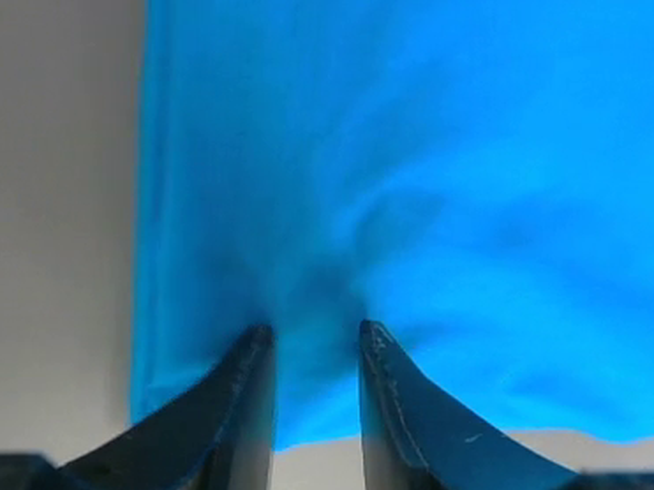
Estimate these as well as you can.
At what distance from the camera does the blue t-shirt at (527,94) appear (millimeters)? 135 millimeters
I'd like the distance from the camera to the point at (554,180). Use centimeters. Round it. 15 centimeters
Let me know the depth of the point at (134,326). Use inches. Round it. 5 inches
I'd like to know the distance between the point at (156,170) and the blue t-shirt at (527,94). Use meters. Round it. 0.07 meters
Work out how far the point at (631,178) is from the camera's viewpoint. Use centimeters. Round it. 15 centimeters
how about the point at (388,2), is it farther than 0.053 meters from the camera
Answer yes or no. yes
